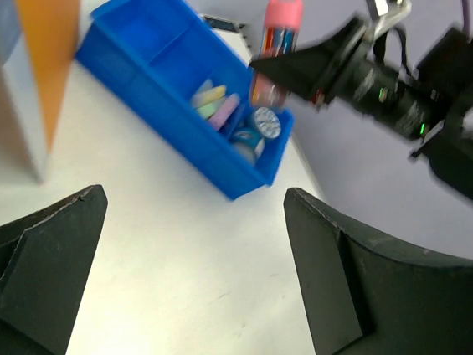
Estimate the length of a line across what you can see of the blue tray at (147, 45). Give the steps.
Physical size ~ 34.4 cm
Edges: (104, 4), (274, 173)
Apparent size = sqrt((274 - 104)**2 + (173 - 4)**2) = 240 px
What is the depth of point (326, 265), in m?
0.099
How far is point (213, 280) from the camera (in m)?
0.462
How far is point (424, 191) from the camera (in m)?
0.638
